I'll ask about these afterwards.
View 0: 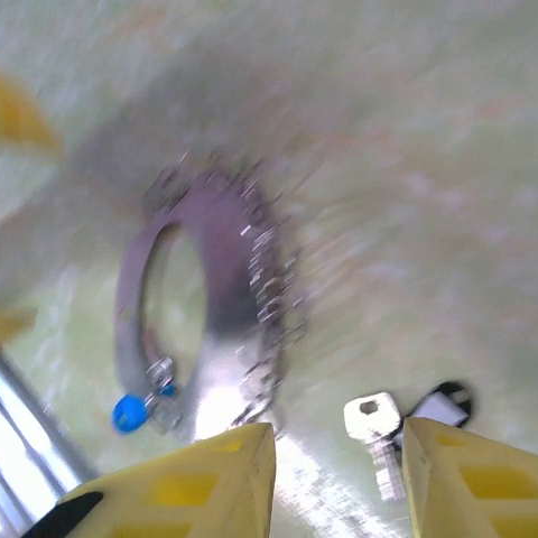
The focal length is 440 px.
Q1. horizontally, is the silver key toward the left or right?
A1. right

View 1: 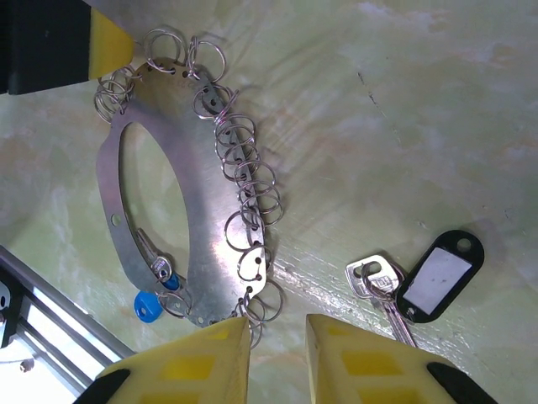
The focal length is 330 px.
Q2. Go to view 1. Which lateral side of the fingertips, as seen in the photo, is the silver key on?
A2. left

